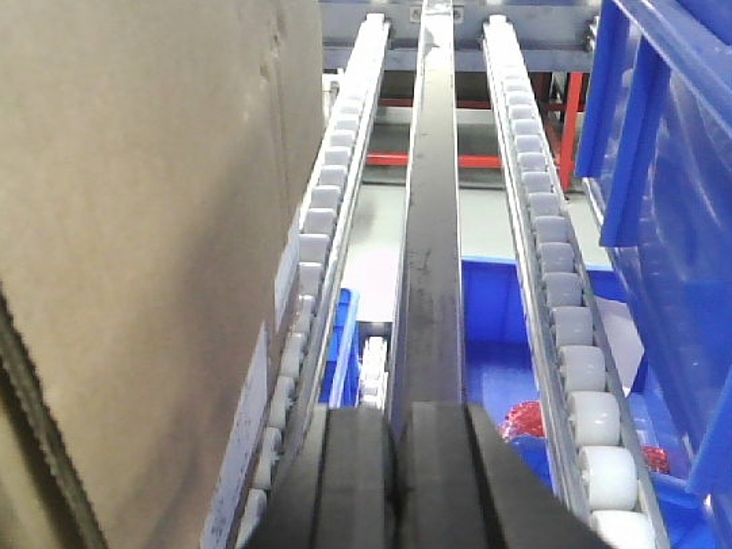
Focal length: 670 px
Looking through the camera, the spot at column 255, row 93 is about 0.251 m away.
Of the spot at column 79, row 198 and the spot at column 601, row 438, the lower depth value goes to the spot at column 79, row 198.
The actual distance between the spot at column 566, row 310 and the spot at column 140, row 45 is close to 0.314 m.
